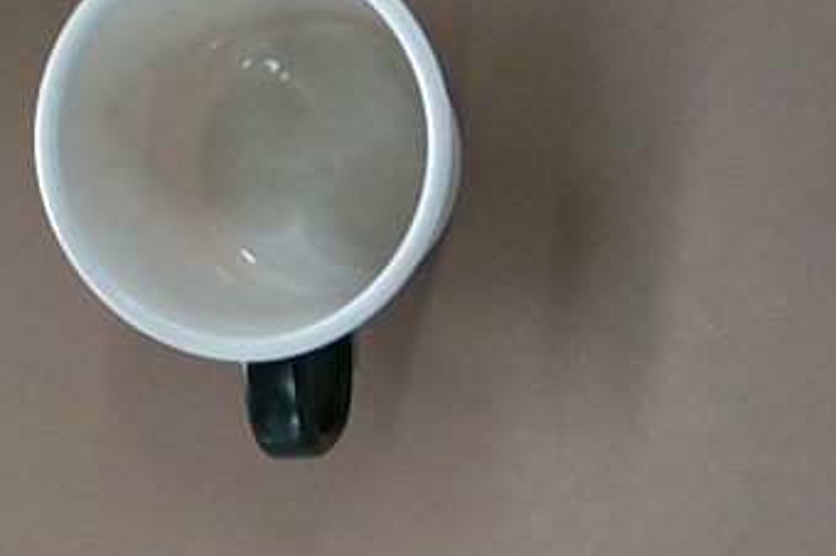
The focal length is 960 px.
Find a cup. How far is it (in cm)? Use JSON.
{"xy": [252, 156], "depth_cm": 29.4}
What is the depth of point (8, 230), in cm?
30.5
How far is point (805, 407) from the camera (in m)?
0.282
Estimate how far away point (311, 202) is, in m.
0.293
